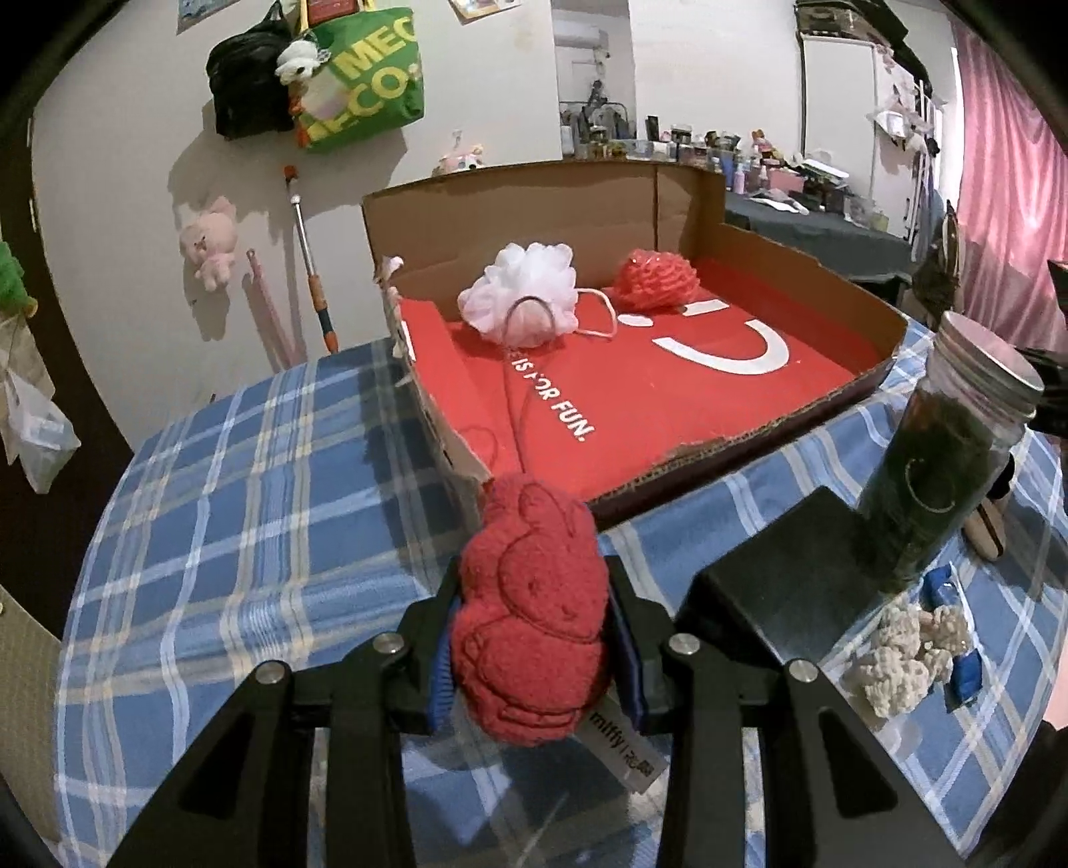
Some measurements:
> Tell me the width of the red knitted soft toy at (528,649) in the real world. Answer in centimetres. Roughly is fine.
3 cm.
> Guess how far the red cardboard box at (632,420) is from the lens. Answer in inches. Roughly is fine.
9 in.
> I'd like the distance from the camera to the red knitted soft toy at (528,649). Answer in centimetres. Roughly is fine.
8 cm.
